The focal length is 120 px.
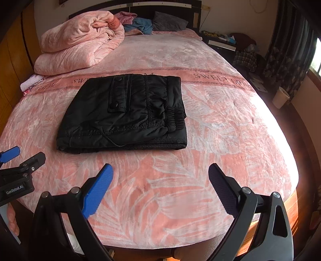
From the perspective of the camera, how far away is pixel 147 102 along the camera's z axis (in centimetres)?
26.6

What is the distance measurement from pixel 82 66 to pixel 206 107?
0.69 meters

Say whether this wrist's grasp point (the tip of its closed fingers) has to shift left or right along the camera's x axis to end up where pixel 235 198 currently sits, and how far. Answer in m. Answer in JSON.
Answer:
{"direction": "right", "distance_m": 0.048}

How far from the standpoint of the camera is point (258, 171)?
24.0cm

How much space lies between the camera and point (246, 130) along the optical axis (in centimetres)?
32.8

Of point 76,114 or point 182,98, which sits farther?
point 182,98

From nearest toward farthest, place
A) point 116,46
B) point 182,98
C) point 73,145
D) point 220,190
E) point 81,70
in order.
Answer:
1. point 220,190
2. point 73,145
3. point 182,98
4. point 81,70
5. point 116,46

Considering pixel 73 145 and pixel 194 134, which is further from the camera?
pixel 194 134

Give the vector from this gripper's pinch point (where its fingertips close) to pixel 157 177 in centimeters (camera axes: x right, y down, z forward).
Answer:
(-1.0, 5.9, 11.9)

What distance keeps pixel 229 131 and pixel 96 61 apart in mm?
759

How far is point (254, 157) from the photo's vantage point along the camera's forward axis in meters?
0.27

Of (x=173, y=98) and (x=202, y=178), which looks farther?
(x=173, y=98)

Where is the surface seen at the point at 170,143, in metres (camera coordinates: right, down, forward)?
(0.020, 0.026, 0.266)

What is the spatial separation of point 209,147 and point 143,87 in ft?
0.71

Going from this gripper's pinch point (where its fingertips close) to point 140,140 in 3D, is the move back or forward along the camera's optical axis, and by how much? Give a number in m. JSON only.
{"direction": "forward", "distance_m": 0.106}

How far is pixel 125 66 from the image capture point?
0.53 m

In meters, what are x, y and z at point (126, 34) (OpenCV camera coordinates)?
(-0.387, -1.092, 1.016)

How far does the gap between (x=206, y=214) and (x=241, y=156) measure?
0.18 m

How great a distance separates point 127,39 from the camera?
937 mm

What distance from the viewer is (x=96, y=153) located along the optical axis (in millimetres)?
274

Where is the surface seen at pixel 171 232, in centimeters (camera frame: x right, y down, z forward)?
(2.1, 19.1, 17.5)

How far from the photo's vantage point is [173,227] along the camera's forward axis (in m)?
0.18

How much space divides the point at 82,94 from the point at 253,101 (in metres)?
0.65

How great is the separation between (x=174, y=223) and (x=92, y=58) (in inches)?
31.98

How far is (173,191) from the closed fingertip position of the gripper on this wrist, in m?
0.13

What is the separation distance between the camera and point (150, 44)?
76.5cm

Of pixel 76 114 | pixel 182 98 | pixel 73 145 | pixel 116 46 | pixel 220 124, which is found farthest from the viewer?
pixel 116 46
